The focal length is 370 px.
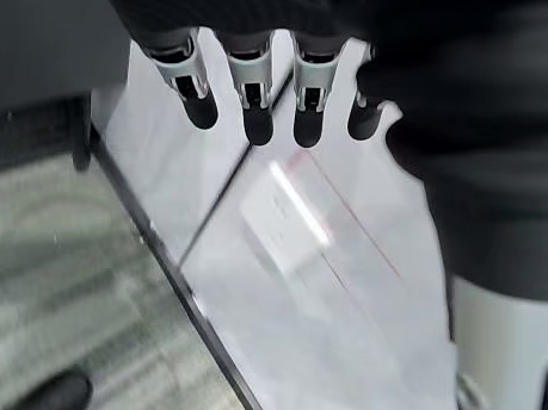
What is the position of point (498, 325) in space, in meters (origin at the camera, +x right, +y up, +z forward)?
(0.045, -0.024, 0.073)

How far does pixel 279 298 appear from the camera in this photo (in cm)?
48.7

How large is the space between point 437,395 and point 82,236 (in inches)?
23.06

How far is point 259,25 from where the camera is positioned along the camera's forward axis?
7.7 centimetres

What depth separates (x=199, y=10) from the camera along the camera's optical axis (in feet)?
0.249

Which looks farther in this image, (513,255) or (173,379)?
(173,379)

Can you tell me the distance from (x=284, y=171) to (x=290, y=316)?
207mm

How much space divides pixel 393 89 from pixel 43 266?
0.686 metres

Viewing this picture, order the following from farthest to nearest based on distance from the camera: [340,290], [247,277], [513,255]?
[247,277] → [340,290] → [513,255]

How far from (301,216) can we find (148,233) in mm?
408

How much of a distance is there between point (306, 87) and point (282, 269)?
1.096 ft

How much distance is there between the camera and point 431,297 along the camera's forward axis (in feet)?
0.969

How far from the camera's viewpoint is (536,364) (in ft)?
0.242

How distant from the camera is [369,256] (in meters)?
0.333

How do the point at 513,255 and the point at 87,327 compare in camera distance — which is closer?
the point at 513,255

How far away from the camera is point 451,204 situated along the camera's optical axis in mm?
65

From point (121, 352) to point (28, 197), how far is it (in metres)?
0.303

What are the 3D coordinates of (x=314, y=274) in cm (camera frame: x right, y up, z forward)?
(4.5, -7.7, 40.9)

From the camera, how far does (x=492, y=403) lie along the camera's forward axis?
0.085 metres

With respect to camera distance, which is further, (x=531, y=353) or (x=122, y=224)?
(x=122, y=224)

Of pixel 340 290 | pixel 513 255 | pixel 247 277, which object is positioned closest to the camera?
pixel 513 255

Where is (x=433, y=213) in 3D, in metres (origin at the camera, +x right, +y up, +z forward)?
(0.031, -0.002, 0.071)

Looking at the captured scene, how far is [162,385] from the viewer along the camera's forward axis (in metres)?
0.608
